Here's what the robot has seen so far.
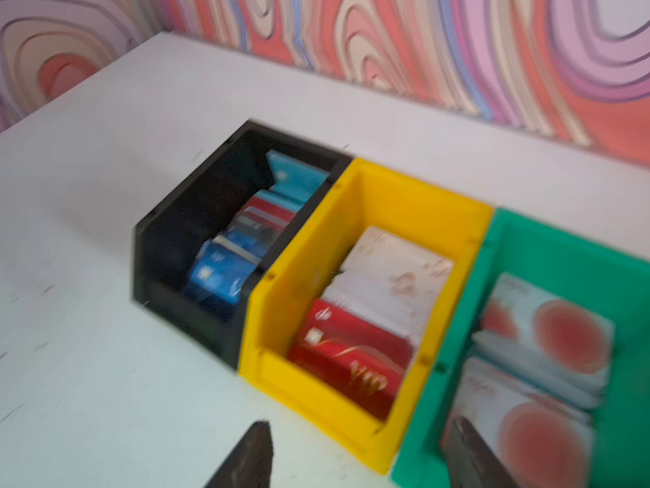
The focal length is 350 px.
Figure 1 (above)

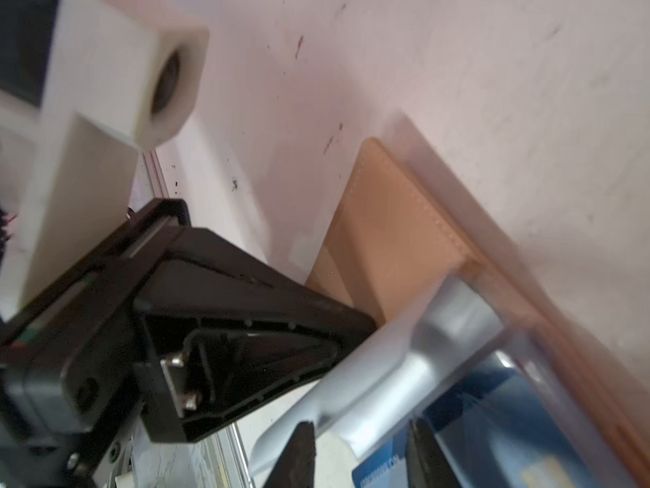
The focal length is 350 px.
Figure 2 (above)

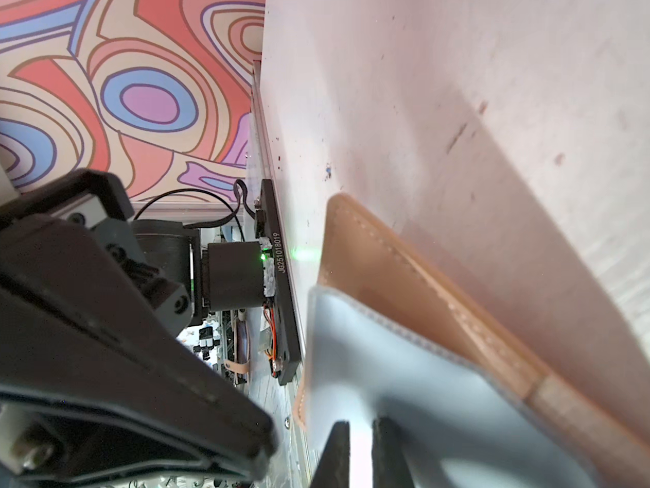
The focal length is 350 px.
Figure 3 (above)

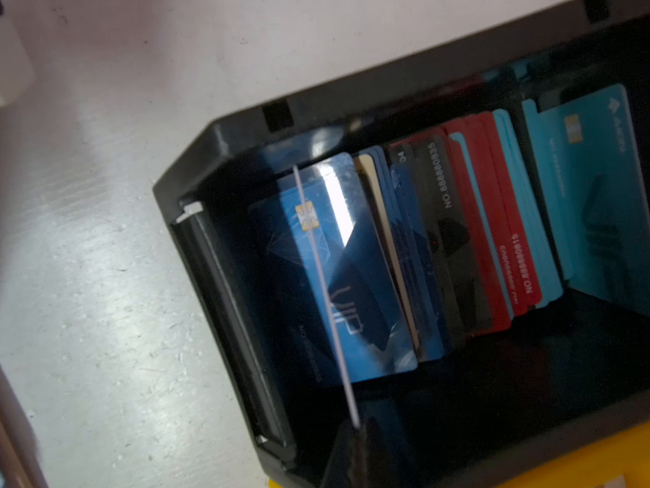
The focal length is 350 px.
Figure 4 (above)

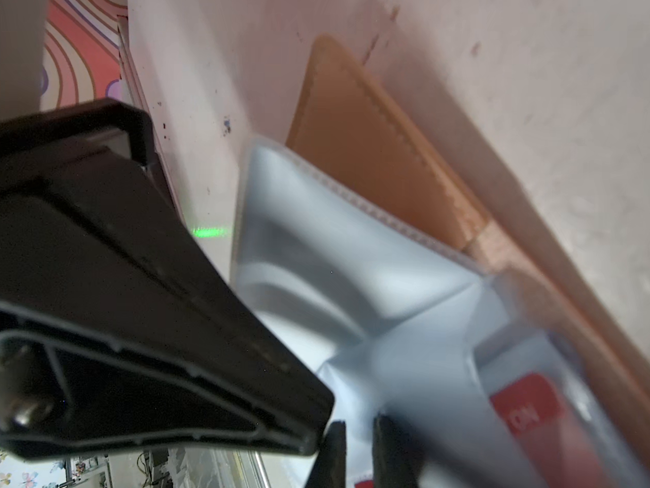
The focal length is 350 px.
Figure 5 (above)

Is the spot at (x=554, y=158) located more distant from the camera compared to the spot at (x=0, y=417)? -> no
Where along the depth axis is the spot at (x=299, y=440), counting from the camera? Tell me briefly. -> I'd estimate 0.081 m.
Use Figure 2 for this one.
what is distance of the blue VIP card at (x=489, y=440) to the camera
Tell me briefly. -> Depth: 0.087 m.
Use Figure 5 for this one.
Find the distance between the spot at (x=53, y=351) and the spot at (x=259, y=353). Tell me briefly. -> My estimate is 0.044 m.
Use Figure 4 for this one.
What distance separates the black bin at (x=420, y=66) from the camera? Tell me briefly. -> It's 0.087 m away.
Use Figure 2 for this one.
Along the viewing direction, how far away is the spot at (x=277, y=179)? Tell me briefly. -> Approximately 0.200 m.
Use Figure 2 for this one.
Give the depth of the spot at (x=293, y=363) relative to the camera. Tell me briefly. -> 0.138 m, roughly.
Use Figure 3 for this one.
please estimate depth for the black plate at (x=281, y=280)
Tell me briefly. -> Maybe 0.320 m.
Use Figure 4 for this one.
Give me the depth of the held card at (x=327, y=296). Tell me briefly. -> Maybe 0.153 m.
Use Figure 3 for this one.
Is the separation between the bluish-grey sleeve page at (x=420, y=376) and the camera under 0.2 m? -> yes
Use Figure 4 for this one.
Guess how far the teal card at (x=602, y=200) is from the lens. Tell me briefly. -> Close to 0.130 m.
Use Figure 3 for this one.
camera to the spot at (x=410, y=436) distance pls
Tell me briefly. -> It's about 0.085 m away.
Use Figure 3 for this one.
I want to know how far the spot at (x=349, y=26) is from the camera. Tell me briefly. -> About 0.158 m.
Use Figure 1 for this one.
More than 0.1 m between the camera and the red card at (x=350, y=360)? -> yes
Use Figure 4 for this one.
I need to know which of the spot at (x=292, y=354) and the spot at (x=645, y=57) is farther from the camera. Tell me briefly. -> My answer is the spot at (x=292, y=354).
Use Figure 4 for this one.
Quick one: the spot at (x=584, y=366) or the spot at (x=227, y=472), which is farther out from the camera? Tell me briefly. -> Probably the spot at (x=227, y=472).
